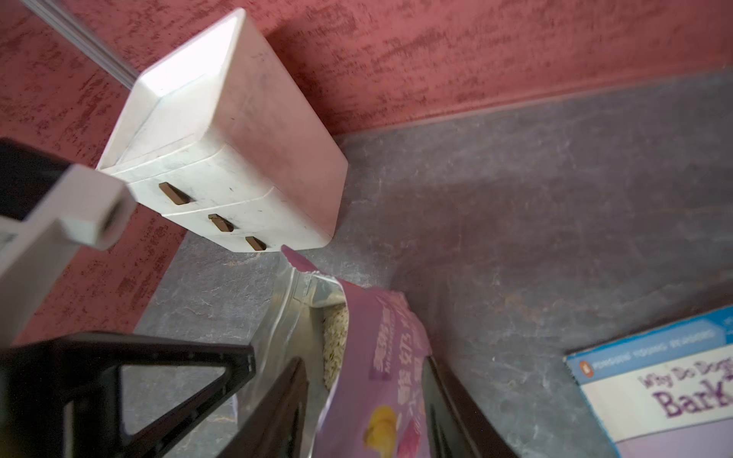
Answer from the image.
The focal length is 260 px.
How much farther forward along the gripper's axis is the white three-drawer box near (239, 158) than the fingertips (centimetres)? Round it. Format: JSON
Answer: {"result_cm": 23}
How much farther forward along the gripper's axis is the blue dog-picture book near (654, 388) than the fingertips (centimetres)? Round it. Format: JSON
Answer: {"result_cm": 8}
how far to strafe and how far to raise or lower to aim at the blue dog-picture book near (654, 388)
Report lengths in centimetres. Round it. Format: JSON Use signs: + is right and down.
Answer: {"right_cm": 25, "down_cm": 13}
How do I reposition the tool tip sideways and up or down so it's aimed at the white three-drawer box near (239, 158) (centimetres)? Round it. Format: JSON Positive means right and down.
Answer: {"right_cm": -15, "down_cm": -2}
